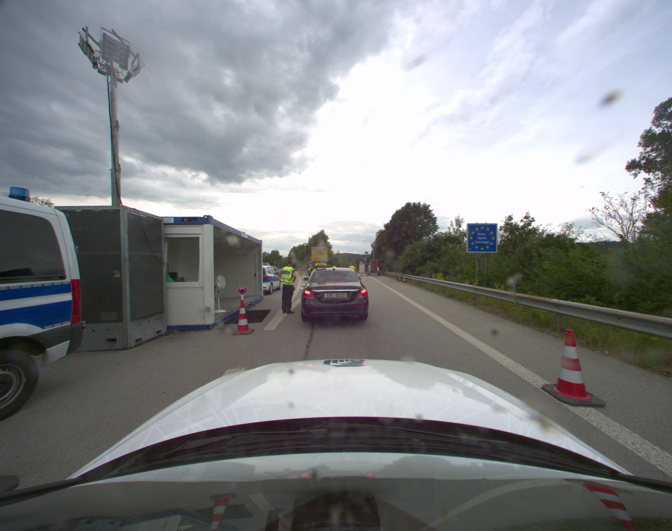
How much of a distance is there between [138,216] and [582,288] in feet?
39.2

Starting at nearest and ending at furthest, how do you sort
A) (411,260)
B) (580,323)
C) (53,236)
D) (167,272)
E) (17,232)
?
(17,232) → (53,236) → (580,323) → (167,272) → (411,260)

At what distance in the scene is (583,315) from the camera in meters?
4.97

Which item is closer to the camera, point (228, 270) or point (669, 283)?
point (669, 283)

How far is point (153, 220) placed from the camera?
18.5ft

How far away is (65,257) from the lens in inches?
126

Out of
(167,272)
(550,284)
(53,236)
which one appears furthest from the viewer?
(550,284)

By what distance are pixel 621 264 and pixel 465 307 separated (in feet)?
13.5

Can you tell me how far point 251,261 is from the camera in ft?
39.9

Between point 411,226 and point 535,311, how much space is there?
36.2 m

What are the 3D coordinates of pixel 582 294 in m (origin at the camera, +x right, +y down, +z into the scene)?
(7.54, 0.94, 7.86)

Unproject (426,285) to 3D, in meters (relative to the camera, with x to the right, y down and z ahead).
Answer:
(5.81, 1.41, 17.08)

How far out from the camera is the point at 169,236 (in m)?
6.19

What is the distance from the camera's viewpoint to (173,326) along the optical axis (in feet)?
20.0

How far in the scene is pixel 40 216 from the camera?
3.01 metres

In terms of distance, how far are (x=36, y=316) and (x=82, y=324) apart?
0.63 m

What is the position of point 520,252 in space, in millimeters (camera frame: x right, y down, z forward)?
(8522, -539, 11936)

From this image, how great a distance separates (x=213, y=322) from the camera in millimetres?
6306

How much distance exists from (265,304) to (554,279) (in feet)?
32.8

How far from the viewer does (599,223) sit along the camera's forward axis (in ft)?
31.8

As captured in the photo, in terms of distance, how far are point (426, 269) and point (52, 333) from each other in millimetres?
23371

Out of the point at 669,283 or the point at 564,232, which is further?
the point at 564,232

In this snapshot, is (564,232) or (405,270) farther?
(405,270)
